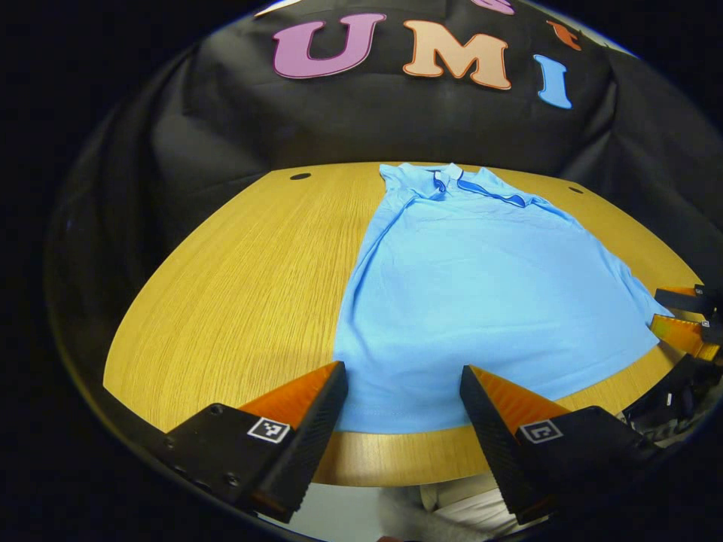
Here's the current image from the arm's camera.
Q: How far back from the lens is the spot at (441, 149)?
A: 60.2 cm.
Q: How far away from the viewer does the spot at (525, 405) sit?
A: 7.5 cm.
Q: Do you think the spot at (547, 237) or the spot at (472, 321) is closer to the camera?
A: The spot at (472, 321).
Q: Let me know the depth of the spot at (456, 424).
A: 10.5 cm.
Q: Tell me the distance from the camera to the spot at (465, 262).
A: 22.4 cm.
Q: What's the distance to the spot at (386, 390) from the camera position?
A: 13.1 cm.
